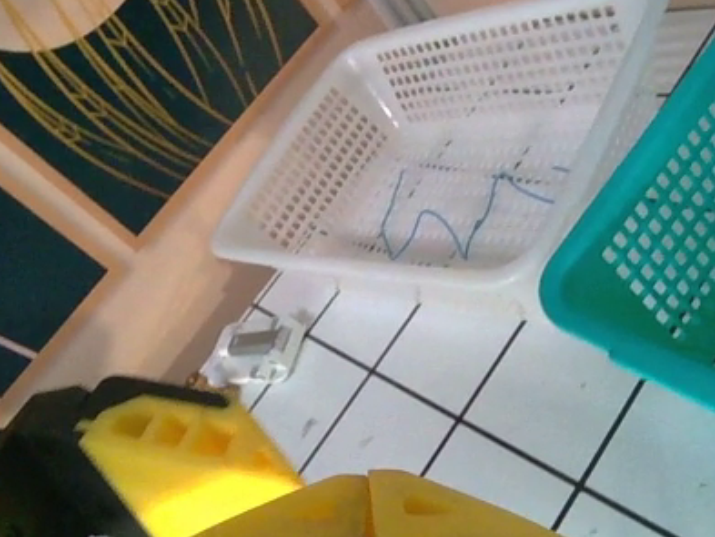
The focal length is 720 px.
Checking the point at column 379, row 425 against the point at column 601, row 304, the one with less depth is the point at column 601, row 304.
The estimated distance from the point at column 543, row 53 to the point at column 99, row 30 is 16 inches.
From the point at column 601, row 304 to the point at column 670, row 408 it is 3 inches.
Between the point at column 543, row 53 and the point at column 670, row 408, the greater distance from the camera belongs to the point at column 543, row 53.
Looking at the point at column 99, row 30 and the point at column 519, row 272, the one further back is the point at column 99, row 30.
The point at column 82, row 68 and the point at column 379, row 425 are 17 inches apart.
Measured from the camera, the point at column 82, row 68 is 26 inches away.
